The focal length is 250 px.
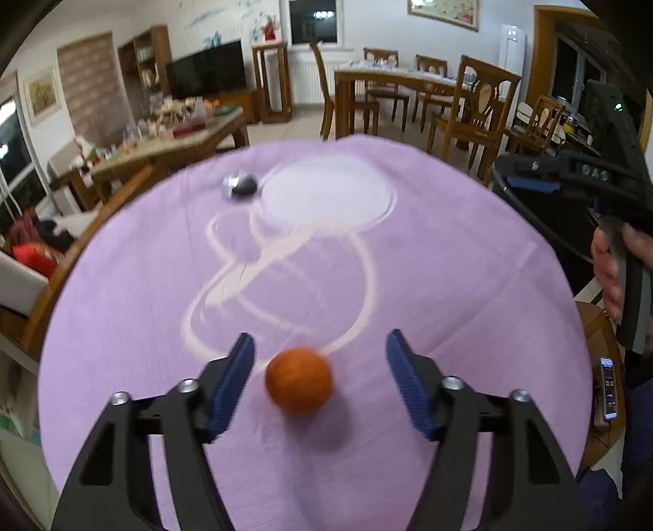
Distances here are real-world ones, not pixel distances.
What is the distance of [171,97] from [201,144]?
8.165ft

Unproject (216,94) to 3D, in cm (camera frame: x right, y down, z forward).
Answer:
(-136.7, -231.9, 244.4)

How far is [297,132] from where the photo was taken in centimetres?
238.1

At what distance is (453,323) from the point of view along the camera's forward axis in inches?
6.31

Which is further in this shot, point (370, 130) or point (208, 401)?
point (370, 130)

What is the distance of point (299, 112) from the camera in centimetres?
296.2

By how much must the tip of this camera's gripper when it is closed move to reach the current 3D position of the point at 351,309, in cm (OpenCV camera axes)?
(2.1, -1.0, 4.8)

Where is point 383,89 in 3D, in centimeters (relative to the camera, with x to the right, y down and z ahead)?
(70.4, -211.6, 227.3)

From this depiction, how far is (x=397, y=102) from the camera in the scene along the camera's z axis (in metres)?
2.52

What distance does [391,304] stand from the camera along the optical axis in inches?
7.00

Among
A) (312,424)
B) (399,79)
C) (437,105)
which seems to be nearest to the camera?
(312,424)

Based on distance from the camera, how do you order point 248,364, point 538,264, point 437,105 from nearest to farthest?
point 248,364 → point 538,264 → point 437,105

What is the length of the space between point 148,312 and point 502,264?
1.045ft

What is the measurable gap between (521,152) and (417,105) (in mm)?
1464

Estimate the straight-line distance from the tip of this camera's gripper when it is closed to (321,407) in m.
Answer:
0.04

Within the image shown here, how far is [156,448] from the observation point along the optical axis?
107 millimetres

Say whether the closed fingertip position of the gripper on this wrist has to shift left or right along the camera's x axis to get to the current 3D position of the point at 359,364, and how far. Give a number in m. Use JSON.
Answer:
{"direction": "right", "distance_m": 0.024}

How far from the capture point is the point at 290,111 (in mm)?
2678

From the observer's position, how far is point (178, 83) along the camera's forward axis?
7.560 feet

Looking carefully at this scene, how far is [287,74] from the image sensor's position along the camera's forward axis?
232.4 centimetres

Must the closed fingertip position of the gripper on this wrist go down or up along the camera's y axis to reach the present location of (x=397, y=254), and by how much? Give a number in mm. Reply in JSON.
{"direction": "up", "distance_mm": 51}

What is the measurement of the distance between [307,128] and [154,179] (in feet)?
7.09

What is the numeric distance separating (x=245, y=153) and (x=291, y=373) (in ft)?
1.07

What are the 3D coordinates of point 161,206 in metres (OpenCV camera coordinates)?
(-0.207, -0.088, 0.272)

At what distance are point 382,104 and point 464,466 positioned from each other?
3726 millimetres

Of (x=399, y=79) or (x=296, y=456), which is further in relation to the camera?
(x=399, y=79)

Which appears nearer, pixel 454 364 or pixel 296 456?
pixel 296 456
